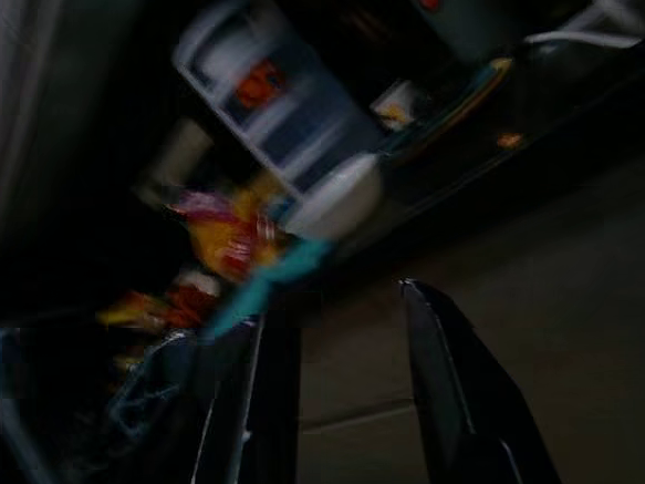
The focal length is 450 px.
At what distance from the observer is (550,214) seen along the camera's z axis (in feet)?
1.34

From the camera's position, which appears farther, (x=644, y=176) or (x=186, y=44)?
(x=186, y=44)

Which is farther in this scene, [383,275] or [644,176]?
[383,275]

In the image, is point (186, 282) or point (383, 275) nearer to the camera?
point (383, 275)

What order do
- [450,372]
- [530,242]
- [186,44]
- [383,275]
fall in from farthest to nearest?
1. [186,44]
2. [383,275]
3. [530,242]
4. [450,372]

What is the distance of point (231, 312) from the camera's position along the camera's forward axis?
2.238ft

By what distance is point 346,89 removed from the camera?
944mm

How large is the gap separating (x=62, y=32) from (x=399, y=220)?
72.7cm

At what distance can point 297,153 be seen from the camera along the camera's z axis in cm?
89.0

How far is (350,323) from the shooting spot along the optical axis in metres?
0.60

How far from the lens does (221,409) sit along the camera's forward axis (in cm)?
7.2

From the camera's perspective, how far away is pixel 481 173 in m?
0.39

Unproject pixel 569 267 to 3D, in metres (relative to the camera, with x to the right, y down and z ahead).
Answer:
(0.238, 0.024, 0.430)

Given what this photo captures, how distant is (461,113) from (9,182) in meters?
1.04

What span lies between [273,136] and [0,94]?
1.713 ft

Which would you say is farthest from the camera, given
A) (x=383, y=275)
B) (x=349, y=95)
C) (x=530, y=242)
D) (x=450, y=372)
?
(x=349, y=95)

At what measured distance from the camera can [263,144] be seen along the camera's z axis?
886mm

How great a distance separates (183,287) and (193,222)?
5.41 inches

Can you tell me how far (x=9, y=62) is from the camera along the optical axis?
2.566ft

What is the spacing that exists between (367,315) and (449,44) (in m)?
0.51

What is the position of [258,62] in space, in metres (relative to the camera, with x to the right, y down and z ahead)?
(-0.118, -0.333, 0.818)

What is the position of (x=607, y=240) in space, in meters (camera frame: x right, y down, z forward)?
(0.257, -0.001, 0.401)

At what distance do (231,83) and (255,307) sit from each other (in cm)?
44.0
